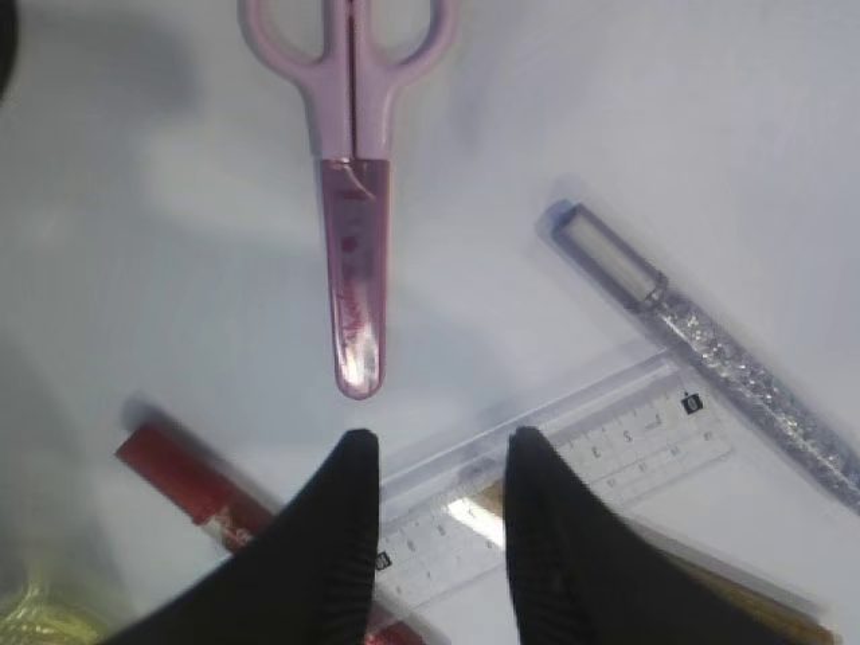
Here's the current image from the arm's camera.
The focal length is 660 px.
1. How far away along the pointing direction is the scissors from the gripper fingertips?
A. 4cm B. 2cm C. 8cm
C.
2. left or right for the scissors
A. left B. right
A.
